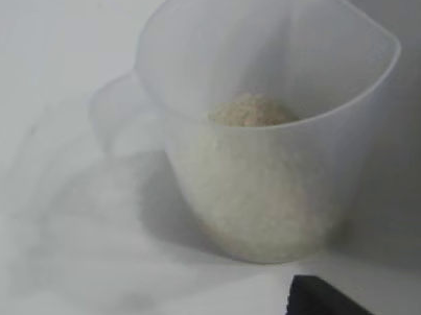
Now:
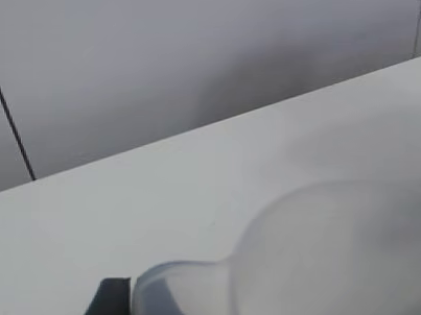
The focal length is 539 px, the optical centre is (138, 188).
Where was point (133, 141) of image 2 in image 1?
out of view
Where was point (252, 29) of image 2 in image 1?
out of view
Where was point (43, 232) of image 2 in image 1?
out of view
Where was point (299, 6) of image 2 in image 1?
out of view
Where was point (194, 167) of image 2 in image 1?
out of view
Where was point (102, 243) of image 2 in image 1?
out of view
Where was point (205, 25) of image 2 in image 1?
out of view
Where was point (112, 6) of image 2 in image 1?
out of view
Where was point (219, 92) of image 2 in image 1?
out of view
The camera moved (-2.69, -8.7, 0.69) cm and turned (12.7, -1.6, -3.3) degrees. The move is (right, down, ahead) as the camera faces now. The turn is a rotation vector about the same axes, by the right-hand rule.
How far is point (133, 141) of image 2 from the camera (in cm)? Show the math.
In image 1: out of view, so can't triangulate
Estimated depth ≈ 52.0 cm
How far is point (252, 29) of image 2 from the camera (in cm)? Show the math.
In image 1: out of view, so can't triangulate
Estimated depth ≈ 47.9 cm
